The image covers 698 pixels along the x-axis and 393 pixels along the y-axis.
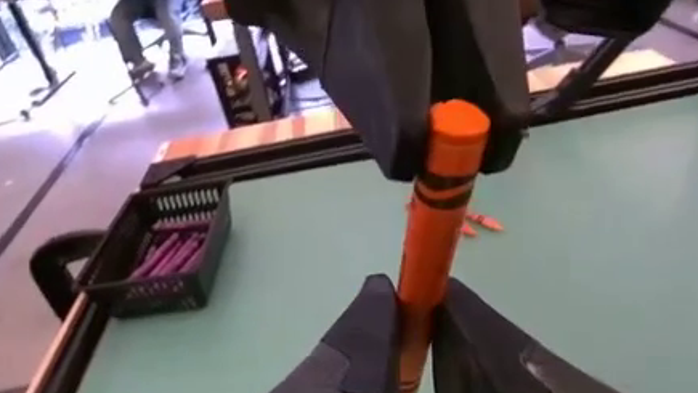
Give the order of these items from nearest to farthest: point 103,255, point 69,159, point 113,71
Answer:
point 103,255 → point 69,159 → point 113,71

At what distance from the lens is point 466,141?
0.073 m

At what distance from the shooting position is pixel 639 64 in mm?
710

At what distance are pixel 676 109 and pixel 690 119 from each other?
3.4 centimetres

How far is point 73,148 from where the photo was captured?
3.328 m

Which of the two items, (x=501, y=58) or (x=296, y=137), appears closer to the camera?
(x=501, y=58)

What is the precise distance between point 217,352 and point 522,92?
0.393 m

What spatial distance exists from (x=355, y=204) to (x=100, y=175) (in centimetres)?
270.0

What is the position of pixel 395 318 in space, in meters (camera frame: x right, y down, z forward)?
(0.008, 0.020, 0.085)

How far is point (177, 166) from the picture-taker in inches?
27.03

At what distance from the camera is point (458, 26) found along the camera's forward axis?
0.284 ft

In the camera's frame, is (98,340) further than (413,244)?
Yes

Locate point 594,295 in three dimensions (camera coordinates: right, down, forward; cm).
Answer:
(20.1, 8.1, 41.4)

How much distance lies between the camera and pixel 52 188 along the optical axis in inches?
112.78

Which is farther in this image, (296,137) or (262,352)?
(296,137)

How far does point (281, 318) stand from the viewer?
1.462ft

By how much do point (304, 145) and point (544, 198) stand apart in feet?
1.021

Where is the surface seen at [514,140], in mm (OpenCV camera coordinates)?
(27, -9, 83)

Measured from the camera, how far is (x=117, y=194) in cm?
269.9

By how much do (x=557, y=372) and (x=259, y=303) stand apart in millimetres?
422

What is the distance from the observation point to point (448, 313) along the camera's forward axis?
86 mm

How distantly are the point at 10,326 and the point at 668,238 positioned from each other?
7.252 feet

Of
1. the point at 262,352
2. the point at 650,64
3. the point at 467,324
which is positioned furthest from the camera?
the point at 650,64
